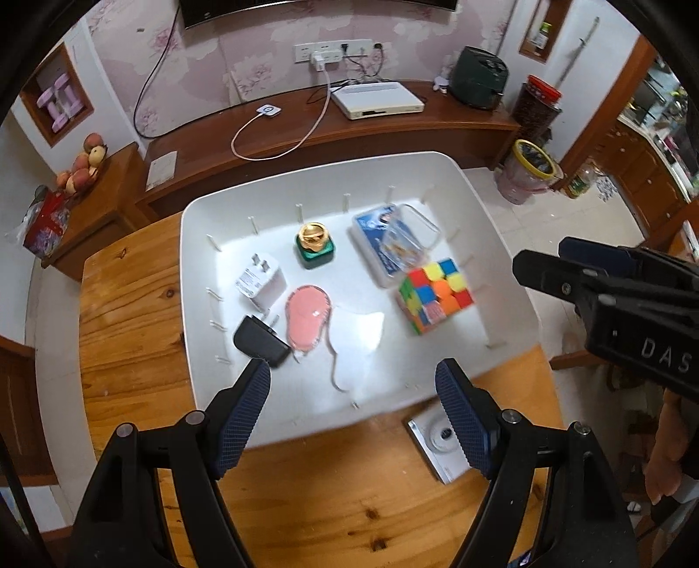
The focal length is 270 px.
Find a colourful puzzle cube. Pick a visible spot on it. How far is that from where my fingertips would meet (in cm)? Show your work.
Where the fingertips would meet: at (350, 362), depth ≈ 13.1 cm
Colourful puzzle cube: at (433, 292), depth ≈ 24.2 cm
Ahead = object depth − fingertip depth = 24.2 − 13.1 = 11.1 cm
Right of the fingertips ≈ 7.7 cm
Down from the fingertips ≈ -3.4 cm
Straight-line distance = √(ahead² + right² + down²) = √(11.1² + 7.7² + (-3.4)²) = 13.9 cm
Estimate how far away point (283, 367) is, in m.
0.262
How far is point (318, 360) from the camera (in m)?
0.266
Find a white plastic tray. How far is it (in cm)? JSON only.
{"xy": [246, 219], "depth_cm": 28.5}
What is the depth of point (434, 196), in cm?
32.1
